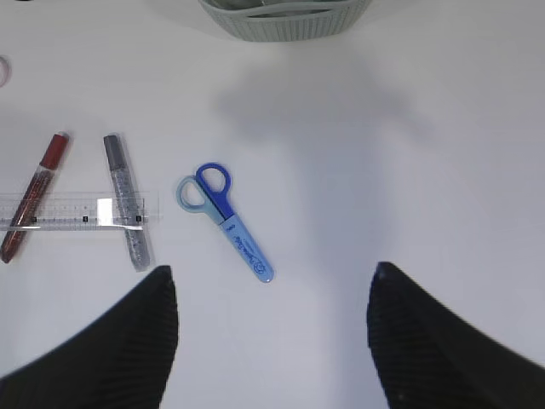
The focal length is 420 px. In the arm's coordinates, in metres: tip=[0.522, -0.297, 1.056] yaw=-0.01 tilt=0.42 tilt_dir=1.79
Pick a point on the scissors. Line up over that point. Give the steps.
Scissors: pixel (216, 206)
Where the gripper would land: (294, 210)
Offset right in the picture ≈ -0.072 m
Offset up in the picture ≈ 0.004 m
Picture right, in the arm's axes = (cos(yaw), sin(yaw)) = (cos(-0.01), sin(-0.01)) = (1.000, -0.010)
Picture up, in the arm's axes = (-sin(yaw), cos(yaw)) = (0.010, 1.000)
Move = offset right × picture right + offset up × picture up = -0.072 × (1.000, -0.010) + 0.004 × (0.010, 1.000) = (-0.072, 0.005) m
New position = tip + move = (0.522, -0.297) + (-0.072, 0.005) = (0.450, -0.292) m
Length of the move = √((-0.072)² + 0.005²) = 0.072 m
Lined up before the move (within 0.02 m)? 0.072 ≥ 0.02, so no
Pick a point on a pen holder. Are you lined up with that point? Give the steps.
Pen holder: pixel (298, 20)
Where the gripper would land: (294, 210)
Offset right in the picture ≈ 0.005 m
Offset up in the picture ≈ 0.151 m
Picture right, in the arm's axes = (cos(yaw), sin(yaw)) = (cos(-0.01), sin(-0.01)) = (1.000, -0.010)
Picture up, in the arm's axes = (-sin(yaw), cos(yaw)) = (0.010, 1.000)
Move = offset right × picture right + offset up × picture up = 0.005 × (1.000, -0.010) + 0.151 × (0.010, 1.000) = (0.007, 0.151) m
New position = tip + move = (0.522, -0.297) + (0.007, 0.151) = (0.529, -0.146) m
Length of the move = √(0.007² + 0.151²) = 0.151 m
Lined up (within 0.02 m)? 0.151 ≥ 0.02, so no
